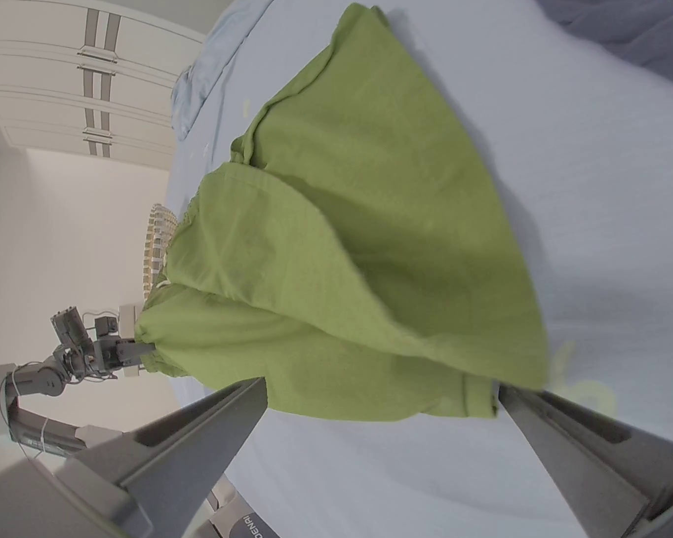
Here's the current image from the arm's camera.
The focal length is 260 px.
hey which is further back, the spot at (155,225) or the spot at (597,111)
the spot at (155,225)

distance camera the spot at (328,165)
0.146 meters

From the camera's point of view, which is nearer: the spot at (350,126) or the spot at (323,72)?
the spot at (350,126)

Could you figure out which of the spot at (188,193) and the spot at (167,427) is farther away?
the spot at (188,193)

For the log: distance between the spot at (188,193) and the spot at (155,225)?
0.122 meters

